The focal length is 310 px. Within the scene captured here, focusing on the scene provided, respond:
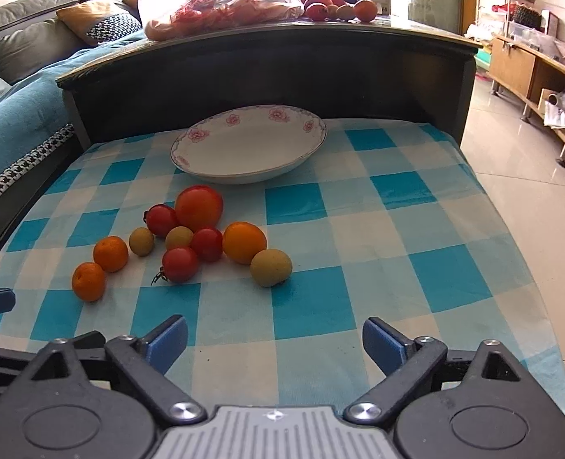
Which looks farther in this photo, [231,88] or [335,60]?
[231,88]

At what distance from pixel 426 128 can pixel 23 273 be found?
55.4cm

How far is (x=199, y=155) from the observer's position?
1.218 feet

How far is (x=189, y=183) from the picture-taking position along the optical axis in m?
0.349

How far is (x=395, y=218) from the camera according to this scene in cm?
27.1

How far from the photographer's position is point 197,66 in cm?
37.8

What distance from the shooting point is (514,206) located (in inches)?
27.90

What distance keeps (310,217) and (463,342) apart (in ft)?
0.566

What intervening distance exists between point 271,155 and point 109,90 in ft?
0.973

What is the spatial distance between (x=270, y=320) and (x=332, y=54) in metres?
0.342

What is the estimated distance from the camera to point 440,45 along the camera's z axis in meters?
0.317

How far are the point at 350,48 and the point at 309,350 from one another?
36.5 cm

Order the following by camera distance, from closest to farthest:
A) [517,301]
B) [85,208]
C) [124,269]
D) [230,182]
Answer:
[517,301]
[124,269]
[230,182]
[85,208]

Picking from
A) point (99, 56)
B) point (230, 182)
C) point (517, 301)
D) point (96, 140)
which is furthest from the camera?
point (99, 56)

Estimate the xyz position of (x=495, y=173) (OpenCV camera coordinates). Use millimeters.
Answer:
(704, -198, 827)

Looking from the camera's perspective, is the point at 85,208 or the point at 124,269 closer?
the point at 124,269

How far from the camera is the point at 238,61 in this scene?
0.373 m

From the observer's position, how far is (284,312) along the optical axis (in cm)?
21.6

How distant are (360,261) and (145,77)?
0.396 metres

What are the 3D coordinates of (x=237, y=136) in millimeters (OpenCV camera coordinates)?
(-61, -128, 402)

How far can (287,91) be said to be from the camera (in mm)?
405

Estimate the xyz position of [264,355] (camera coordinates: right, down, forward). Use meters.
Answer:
(-0.012, 0.084, 0.192)
